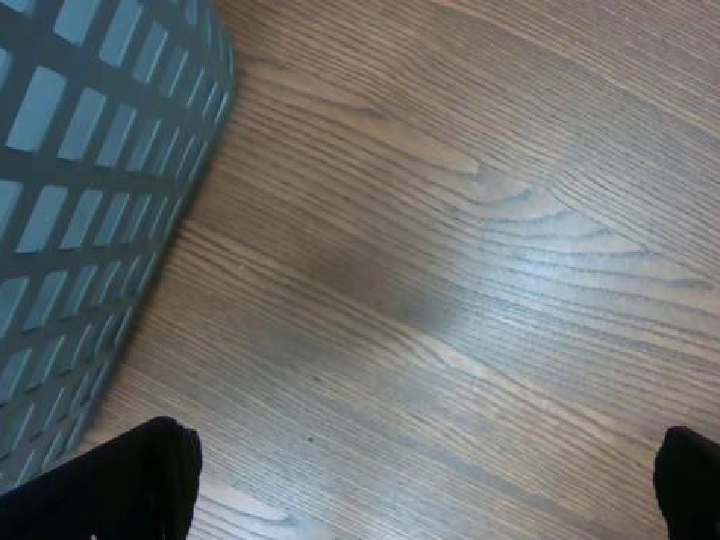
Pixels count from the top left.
Query: What is the current distance between the fingertips and the grey plastic lattice basket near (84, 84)? Reply in plain English.
Result: Looks like 16.7 cm.
